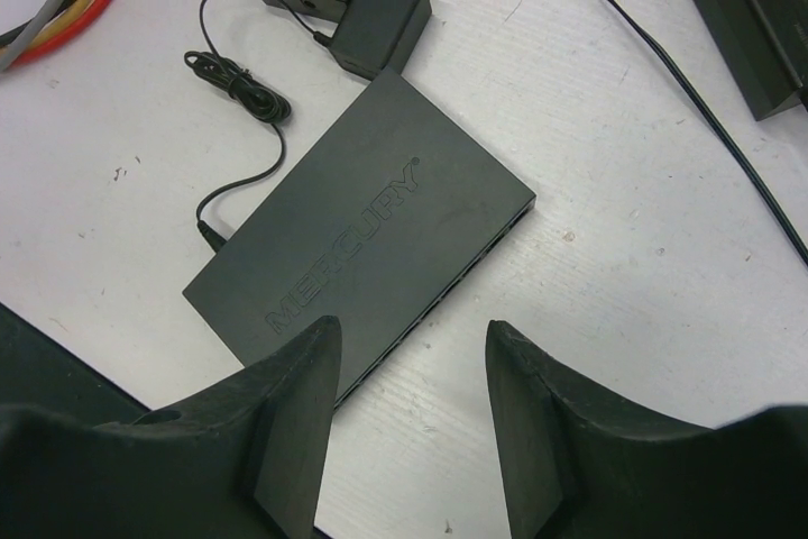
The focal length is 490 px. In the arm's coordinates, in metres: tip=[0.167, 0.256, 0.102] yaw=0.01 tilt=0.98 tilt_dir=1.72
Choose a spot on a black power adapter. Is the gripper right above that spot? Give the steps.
Black power adapter: pixel (800, 45)
Spot straight below the gripper: (456, 323)
Offset right in the image ≈ 0.146 m
Offset up in the image ≈ 0.114 m
Image right, in the arm's axes = (cos(yaw), sin(yaw)) = (cos(0.01), sin(0.01)) = (1.000, 0.010)
Image up, in the arm's axes = (-sin(yaw), cos(yaw)) = (-0.010, 1.000)
Move = offset right * image right + offset up * image up = 0.146 * (1.000, 0.010) + 0.114 * (-0.010, 1.000) = (0.145, 0.115) m
New position = tip + move = (0.167, 0.256) + (0.145, 0.115) = (0.312, 0.371) m
Length of the move = sqrt(0.145^2 + 0.115^2) = 0.185 m
Lined up (within 0.02 m)? 0.185 >= 0.02, so no
